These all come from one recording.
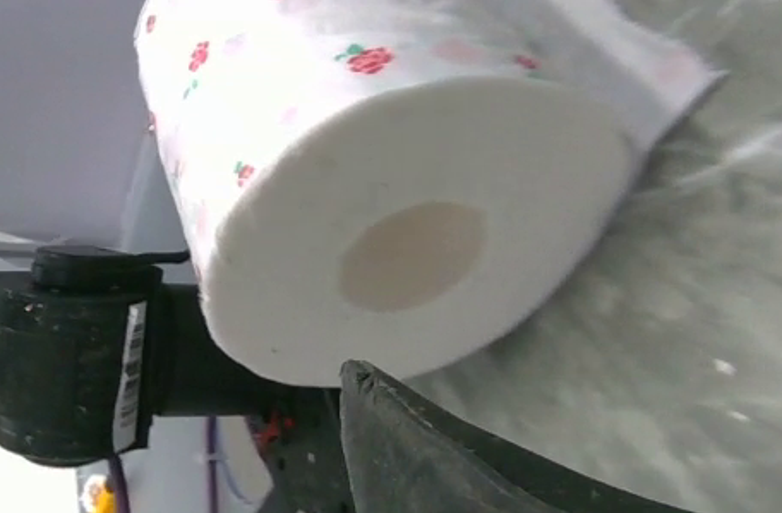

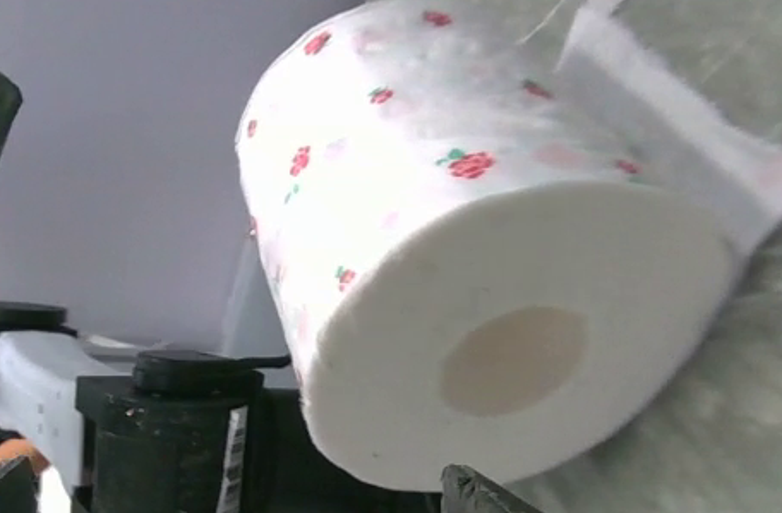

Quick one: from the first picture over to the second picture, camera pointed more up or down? up
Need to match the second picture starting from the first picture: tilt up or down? up
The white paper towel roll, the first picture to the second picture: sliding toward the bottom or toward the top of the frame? toward the bottom
